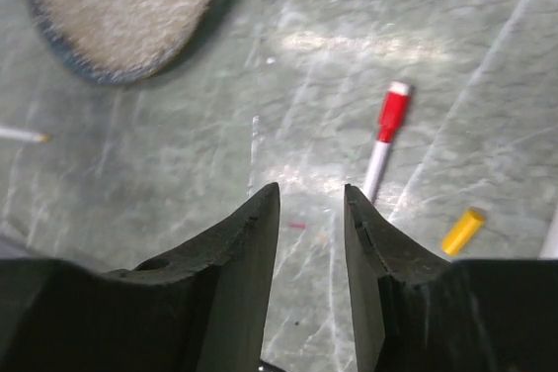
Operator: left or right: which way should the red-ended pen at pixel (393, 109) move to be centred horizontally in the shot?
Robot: left
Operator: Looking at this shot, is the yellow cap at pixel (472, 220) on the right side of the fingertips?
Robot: Yes
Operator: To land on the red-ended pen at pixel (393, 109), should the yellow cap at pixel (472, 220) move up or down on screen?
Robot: up
